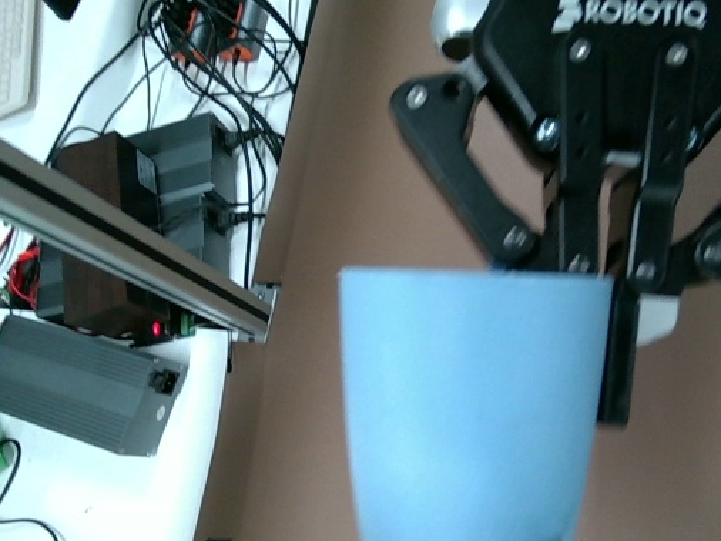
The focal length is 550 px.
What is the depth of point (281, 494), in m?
0.611
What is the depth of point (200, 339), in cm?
68.1
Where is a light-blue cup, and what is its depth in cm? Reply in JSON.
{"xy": [473, 369], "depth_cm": 13.9}
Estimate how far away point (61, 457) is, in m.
0.688
